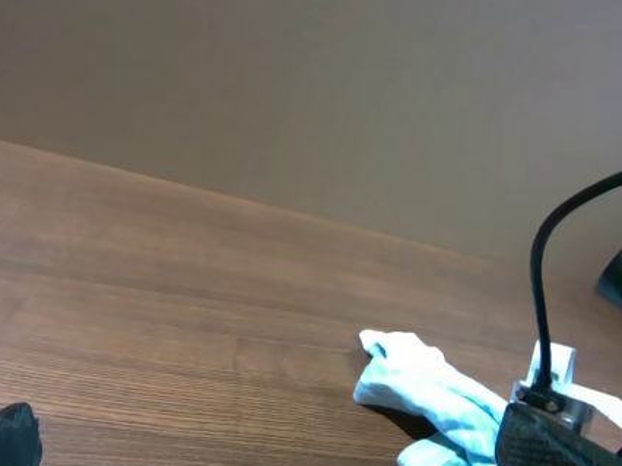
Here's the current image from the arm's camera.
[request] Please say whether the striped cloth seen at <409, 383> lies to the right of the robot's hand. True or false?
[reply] true
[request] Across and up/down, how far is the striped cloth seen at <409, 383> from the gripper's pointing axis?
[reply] right 100 mm, then down 162 mm
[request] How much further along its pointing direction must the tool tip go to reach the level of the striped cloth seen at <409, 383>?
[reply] roughly 201 mm
